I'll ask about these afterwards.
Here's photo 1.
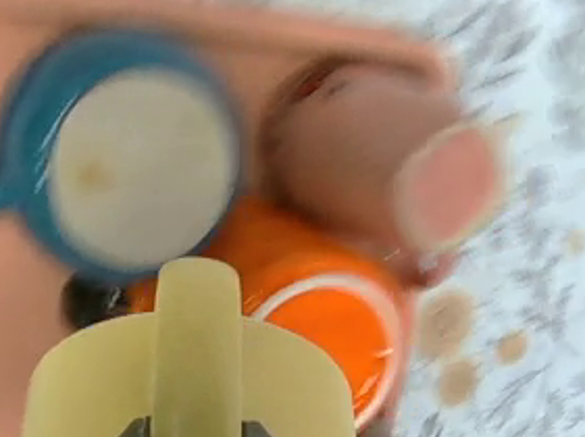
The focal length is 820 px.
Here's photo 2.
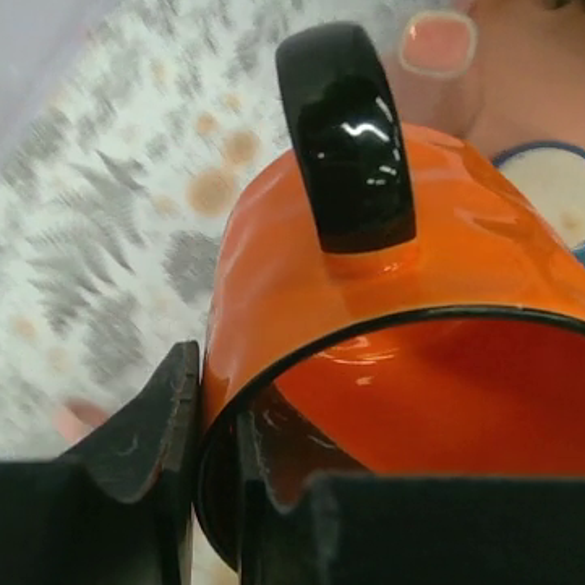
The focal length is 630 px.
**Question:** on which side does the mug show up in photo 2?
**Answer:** right

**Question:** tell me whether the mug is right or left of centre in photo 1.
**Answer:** left

